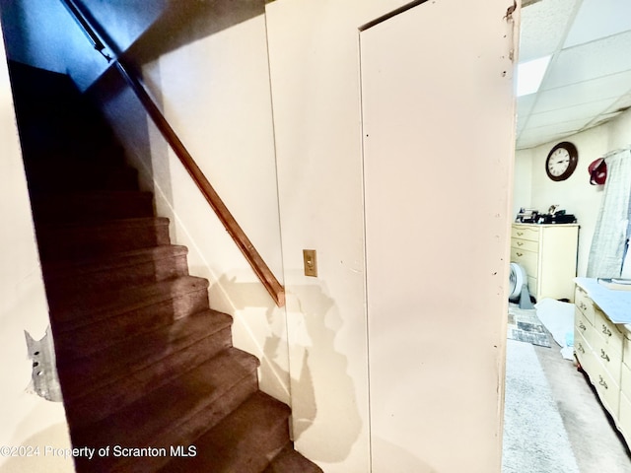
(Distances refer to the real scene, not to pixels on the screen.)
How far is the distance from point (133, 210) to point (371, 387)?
6.26 feet

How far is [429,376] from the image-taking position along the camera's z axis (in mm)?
922

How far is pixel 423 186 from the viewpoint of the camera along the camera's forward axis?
86 cm

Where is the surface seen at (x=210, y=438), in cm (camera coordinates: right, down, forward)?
(-50, 96, 123)

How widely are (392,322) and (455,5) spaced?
102 cm

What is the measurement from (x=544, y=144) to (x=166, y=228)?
17.4 ft

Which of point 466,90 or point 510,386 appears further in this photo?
point 510,386

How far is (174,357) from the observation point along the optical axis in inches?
52.8

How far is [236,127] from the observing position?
1364mm

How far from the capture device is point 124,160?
7.00ft

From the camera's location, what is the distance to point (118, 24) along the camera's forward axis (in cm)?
186

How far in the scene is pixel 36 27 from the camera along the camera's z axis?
237 cm

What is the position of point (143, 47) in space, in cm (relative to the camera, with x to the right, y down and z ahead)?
(-116, -127, 175)

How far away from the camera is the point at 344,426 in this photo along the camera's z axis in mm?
1184

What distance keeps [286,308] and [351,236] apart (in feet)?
1.72

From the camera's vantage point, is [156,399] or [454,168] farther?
[156,399]

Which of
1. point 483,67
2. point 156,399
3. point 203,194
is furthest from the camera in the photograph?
point 203,194

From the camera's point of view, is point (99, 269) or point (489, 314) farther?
point (99, 269)

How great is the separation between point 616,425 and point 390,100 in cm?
257

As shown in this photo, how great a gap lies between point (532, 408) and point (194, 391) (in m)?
2.41

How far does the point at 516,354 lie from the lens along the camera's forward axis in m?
2.64

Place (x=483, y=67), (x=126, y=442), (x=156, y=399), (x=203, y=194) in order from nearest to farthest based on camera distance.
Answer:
(x=483, y=67)
(x=126, y=442)
(x=156, y=399)
(x=203, y=194)

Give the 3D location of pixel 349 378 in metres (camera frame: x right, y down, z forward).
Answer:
(0.15, 0.62, 1.13)
